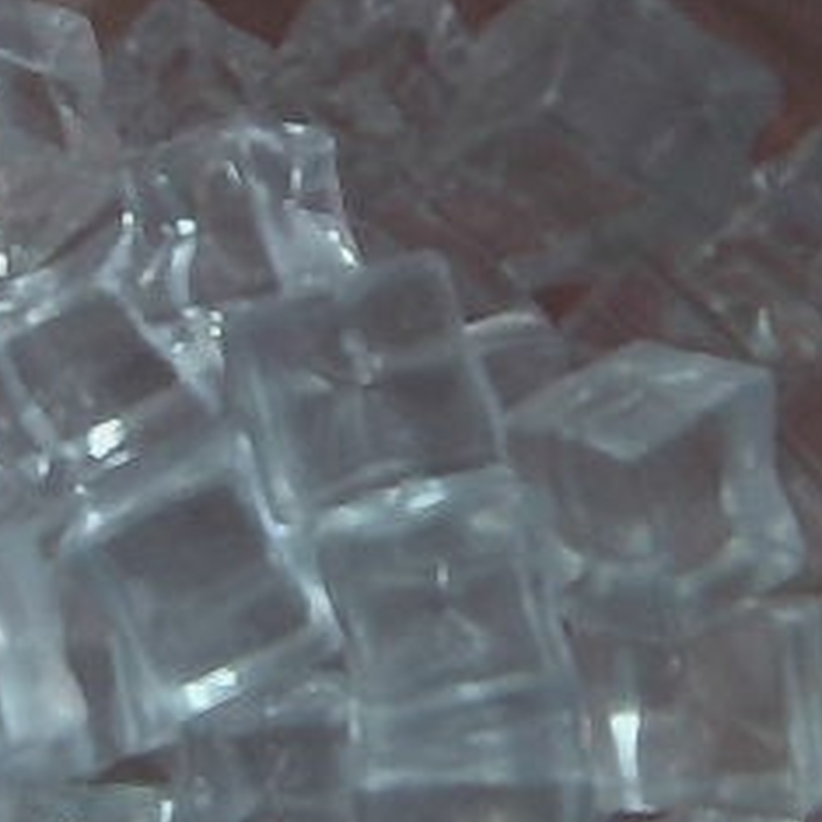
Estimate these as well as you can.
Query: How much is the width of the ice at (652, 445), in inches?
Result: 0.9 inches
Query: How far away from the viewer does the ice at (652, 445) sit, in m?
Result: 0.169 meters
